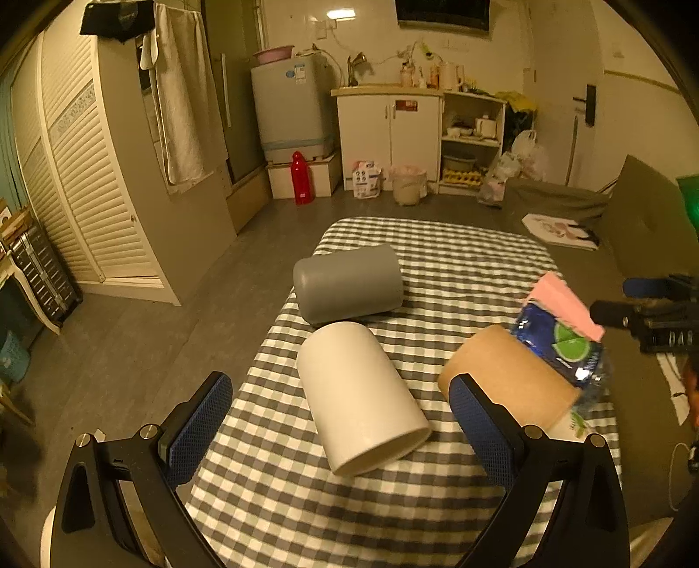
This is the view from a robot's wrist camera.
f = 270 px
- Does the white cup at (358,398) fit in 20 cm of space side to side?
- yes
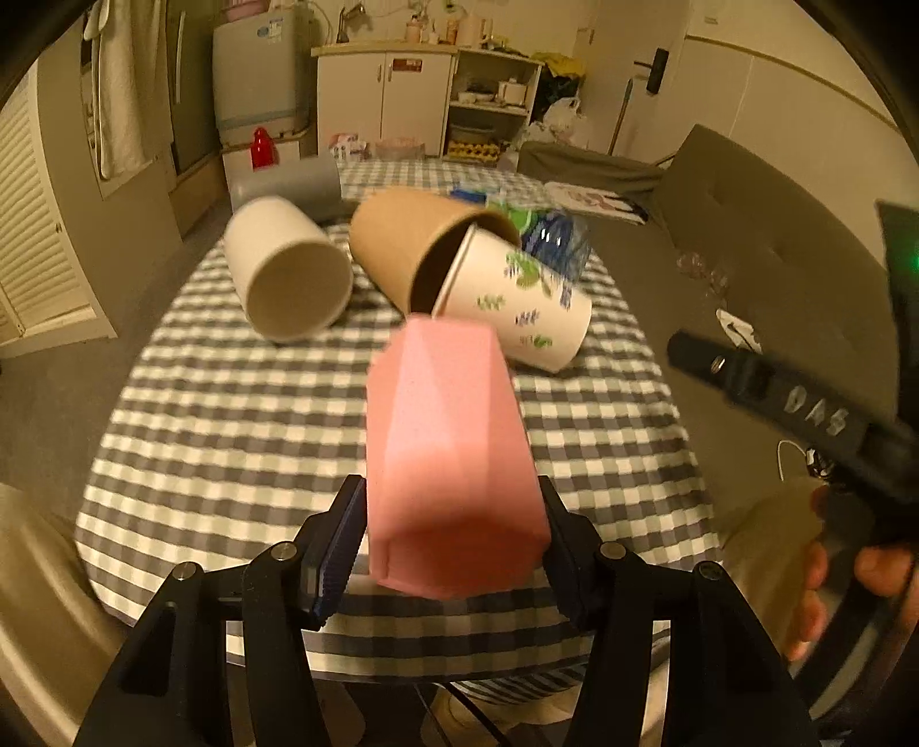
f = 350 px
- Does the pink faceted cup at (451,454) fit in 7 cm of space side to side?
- yes
